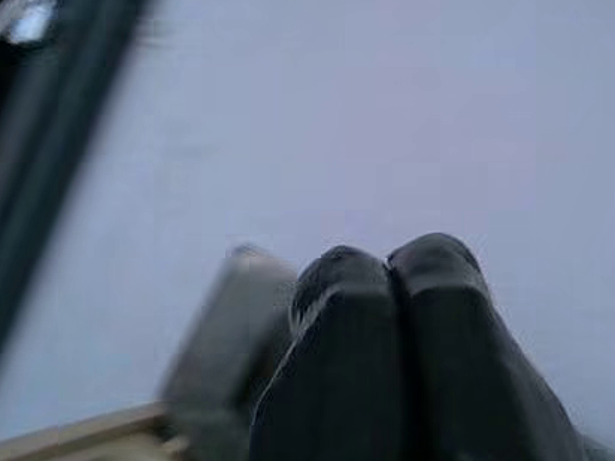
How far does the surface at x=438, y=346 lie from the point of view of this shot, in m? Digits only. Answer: 0.068
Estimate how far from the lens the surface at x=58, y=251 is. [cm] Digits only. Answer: 85.0
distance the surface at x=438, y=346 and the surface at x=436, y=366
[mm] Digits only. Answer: 3
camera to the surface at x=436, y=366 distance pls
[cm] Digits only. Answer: 6.6
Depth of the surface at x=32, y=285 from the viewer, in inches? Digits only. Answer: 34.1
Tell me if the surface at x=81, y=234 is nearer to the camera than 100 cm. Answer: Yes.
